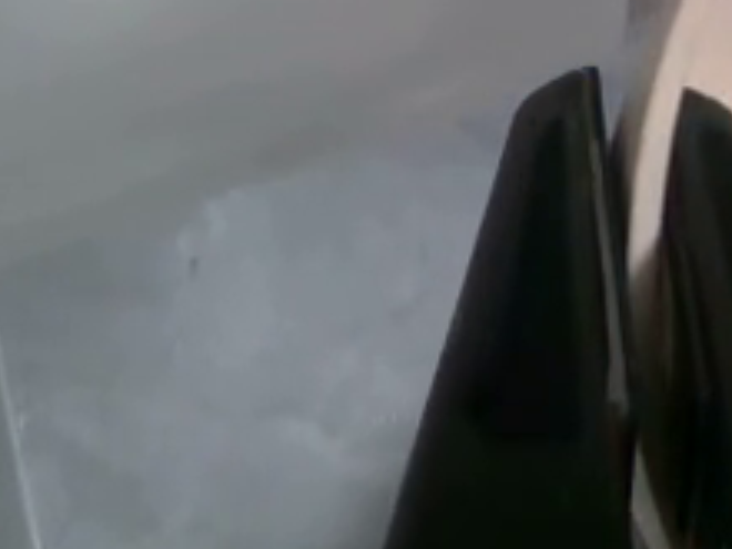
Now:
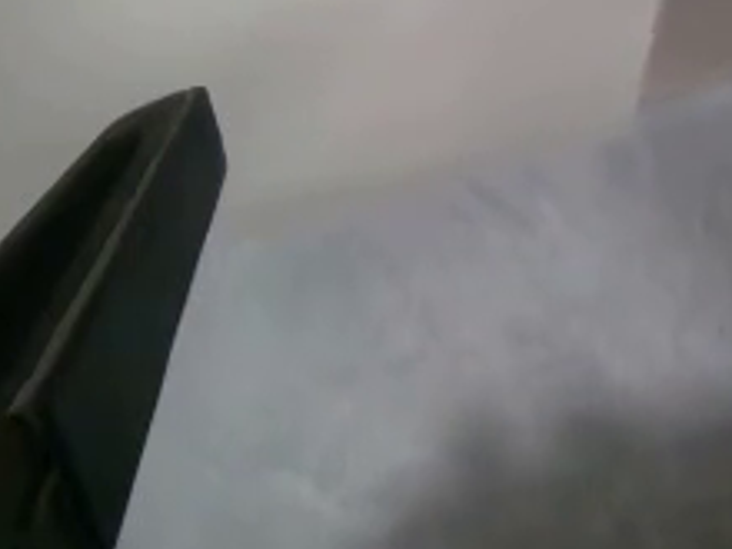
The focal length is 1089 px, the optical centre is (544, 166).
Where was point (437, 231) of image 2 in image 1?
[430, 174]
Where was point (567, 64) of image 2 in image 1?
out of view
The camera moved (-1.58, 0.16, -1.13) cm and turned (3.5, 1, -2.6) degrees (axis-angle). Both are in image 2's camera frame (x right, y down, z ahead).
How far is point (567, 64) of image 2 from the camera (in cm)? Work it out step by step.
Match in image 1: out of view, so can't triangulate
Depth by eye ~ 46.6 cm
